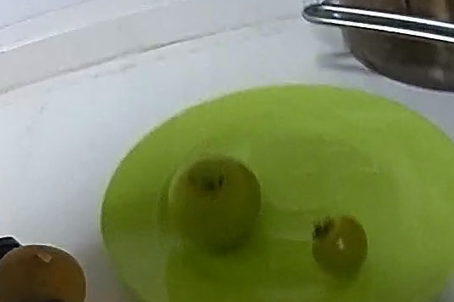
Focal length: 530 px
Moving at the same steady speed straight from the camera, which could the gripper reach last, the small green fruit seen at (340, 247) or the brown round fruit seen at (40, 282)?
the small green fruit

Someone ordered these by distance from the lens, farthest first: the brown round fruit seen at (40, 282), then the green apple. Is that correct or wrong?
wrong

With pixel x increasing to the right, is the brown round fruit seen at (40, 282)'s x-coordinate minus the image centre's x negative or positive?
negative

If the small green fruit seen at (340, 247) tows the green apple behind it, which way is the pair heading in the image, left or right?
right

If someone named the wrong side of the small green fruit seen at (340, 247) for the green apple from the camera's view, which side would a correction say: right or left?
left

